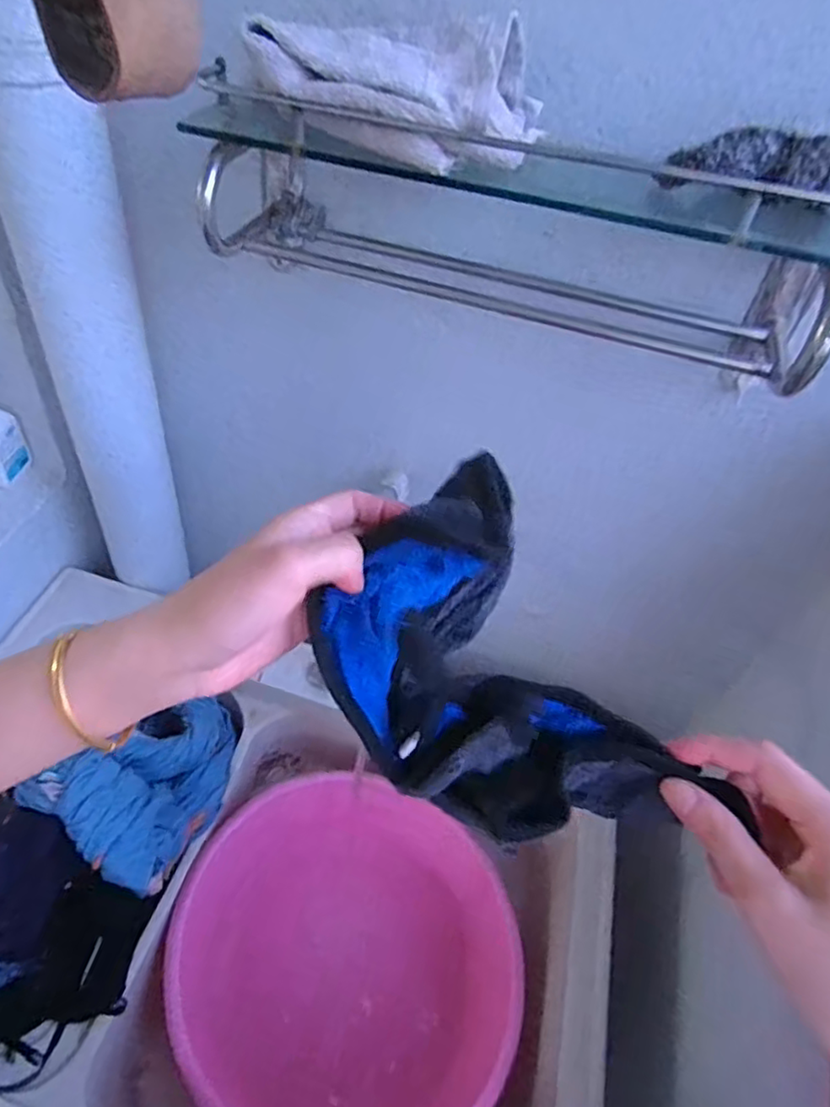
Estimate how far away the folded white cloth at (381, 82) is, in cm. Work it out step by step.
Endpoints: (252, 74), (525, 72)
True size ≈ 19.3 cm
Apparent size = √((525 − 252)² + (74 − 72)²) = 273 px
Focal length ≈ 640 px
Distance from the camera = focal length × true size / apparent size = 640 × 19.3 / 273 = 45.2 cm
